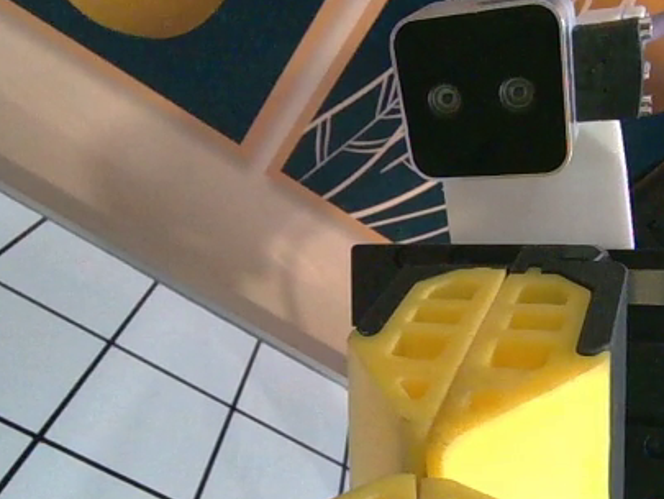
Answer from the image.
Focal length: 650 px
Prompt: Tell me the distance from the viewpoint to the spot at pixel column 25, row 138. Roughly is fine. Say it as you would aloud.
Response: Sixty-two centimetres

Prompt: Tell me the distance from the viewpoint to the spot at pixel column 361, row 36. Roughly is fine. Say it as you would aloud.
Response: Fifty-five centimetres

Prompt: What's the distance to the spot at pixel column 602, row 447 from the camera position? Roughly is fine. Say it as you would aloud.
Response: Eleven centimetres

